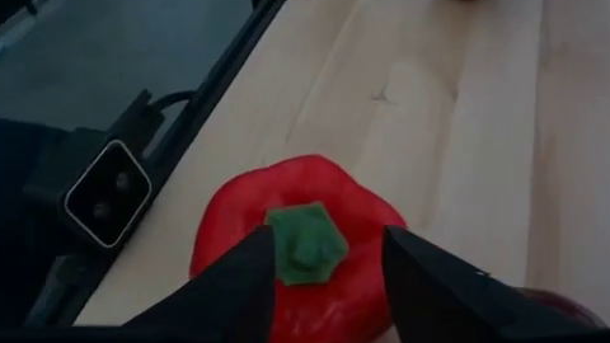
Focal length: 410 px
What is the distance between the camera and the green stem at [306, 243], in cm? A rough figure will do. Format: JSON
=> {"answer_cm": 12}
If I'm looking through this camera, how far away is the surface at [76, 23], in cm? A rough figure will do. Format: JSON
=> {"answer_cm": 166}
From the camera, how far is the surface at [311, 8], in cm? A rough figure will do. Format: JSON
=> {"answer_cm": 34}
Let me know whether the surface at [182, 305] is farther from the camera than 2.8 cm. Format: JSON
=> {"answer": true}
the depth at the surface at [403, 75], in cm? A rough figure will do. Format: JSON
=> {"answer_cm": 28}
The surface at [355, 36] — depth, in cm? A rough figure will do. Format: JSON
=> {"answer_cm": 31}
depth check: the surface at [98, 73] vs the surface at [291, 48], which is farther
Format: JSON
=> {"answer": "surface at [98, 73]"}
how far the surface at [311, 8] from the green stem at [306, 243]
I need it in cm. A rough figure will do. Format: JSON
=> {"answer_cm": 27}
